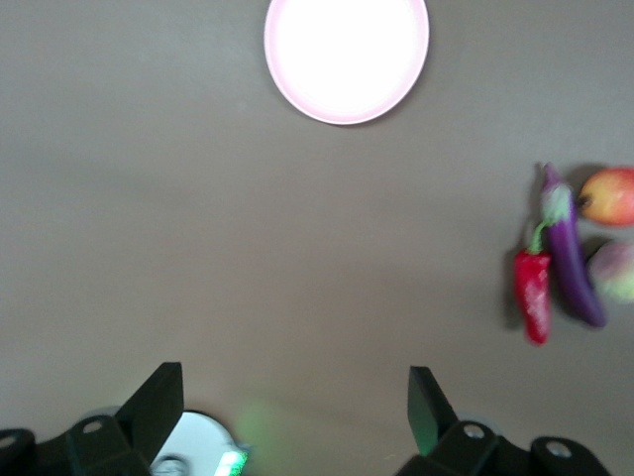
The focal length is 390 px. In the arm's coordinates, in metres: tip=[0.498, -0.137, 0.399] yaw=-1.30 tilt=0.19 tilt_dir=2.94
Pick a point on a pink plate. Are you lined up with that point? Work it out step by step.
Pink plate: pixel (347, 55)
Where the gripper would land: (337, 214)
Offset right in the image ≈ 0.015 m
Offset up in the image ≈ 0.208 m
Image right, in the arm's axes = (cos(yaw), sin(yaw)) = (cos(-1.30), sin(-1.30)) = (0.267, -0.964)
Image up, in the arm's axes = (-sin(yaw), cos(yaw)) = (0.964, 0.267)
Move = offset right * image right + offset up * image up = 0.015 * (0.267, -0.964) + 0.208 * (0.964, 0.267) = (0.205, 0.041) m
Target = tip + move = (0.498, -0.137) + (0.205, 0.041) = (0.703, -0.096) m
Distance to move = sqrt(0.205^2 + 0.041^2) = 0.209 m
Lined up (within 0.02 m)? 0.209 >= 0.02, so no
